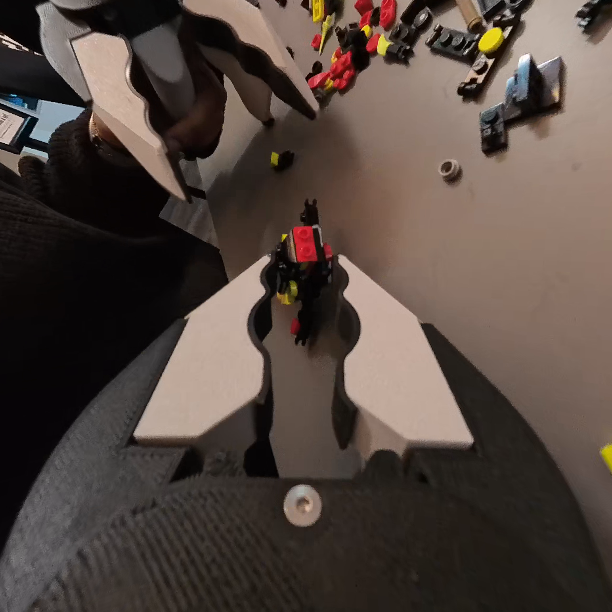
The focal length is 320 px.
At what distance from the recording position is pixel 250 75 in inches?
6.91

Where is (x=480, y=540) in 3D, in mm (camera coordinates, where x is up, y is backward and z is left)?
(-34, -49, -25)

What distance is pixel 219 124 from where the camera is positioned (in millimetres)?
234

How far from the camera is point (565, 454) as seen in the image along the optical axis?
9.7 centimetres

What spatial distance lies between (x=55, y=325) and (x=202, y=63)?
19.9 centimetres

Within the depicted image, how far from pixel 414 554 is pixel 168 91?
0.243 m

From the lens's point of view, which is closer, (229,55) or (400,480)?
(400,480)

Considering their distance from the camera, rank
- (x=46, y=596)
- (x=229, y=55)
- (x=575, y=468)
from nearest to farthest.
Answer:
1. (x=46, y=596)
2. (x=575, y=468)
3. (x=229, y=55)

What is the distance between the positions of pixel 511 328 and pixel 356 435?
0.230 ft

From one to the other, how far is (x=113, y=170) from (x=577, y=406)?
0.351 meters

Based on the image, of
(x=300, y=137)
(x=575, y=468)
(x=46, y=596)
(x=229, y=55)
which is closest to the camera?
(x=46, y=596)

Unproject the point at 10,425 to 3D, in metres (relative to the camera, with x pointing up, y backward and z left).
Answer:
(-0.064, -0.181, 0.162)

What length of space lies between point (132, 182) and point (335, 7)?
227mm

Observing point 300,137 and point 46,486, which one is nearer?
point 46,486

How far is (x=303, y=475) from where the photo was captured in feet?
0.602

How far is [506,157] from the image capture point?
11.3 centimetres

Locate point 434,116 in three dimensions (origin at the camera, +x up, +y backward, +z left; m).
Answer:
(0.085, -0.136, -0.057)

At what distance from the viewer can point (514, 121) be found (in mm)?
111

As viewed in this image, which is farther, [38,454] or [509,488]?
[38,454]

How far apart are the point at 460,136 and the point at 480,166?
1.7 cm

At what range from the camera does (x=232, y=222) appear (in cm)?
28.3

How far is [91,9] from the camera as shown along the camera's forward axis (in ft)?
0.493

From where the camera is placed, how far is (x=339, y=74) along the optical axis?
7.11 inches
